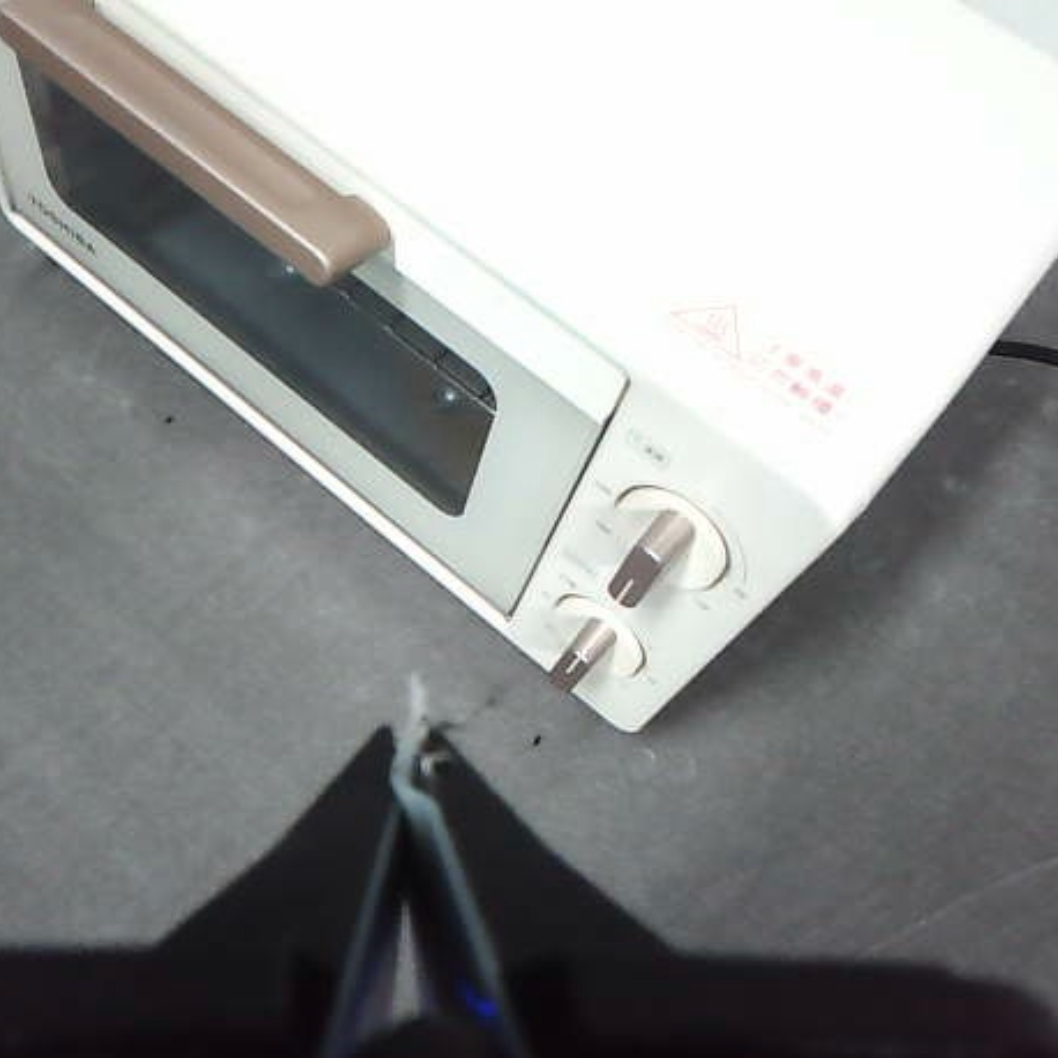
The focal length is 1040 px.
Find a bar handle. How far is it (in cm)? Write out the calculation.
Pixel: (317, 229)
Edge pixels: (163, 165), (212, 101)
Span in the image = √((212 - 163)² + (165 - 101)²) = 81 px
True span ≈ 2.3 cm
Distance = focal length × true span / span in the image = 1040 × 2.3 / 81 = 29.5 cm
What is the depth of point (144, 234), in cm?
44.6
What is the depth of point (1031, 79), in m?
0.333
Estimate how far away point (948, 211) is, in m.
0.301
